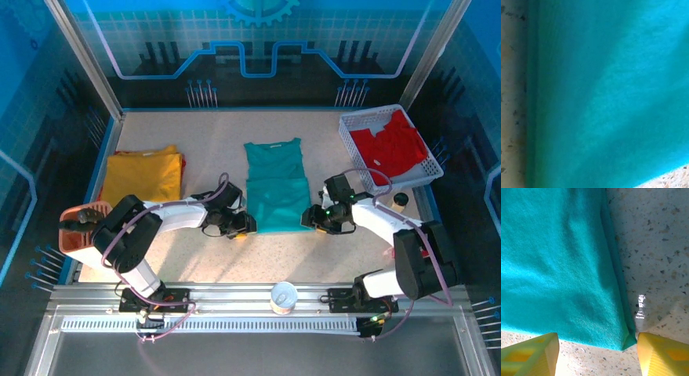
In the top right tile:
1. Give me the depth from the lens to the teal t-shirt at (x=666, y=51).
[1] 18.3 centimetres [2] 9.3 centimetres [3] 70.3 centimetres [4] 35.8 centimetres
[2] 9.3 centimetres
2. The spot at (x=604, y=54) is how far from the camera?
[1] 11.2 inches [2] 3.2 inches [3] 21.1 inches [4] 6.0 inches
[2] 3.2 inches
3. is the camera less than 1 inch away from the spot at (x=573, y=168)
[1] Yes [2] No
[2] No
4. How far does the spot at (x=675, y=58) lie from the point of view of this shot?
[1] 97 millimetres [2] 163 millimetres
[1] 97 millimetres
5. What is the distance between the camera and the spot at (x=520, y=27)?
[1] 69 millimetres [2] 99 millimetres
[1] 69 millimetres
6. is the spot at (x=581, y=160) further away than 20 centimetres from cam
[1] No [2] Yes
[1] No
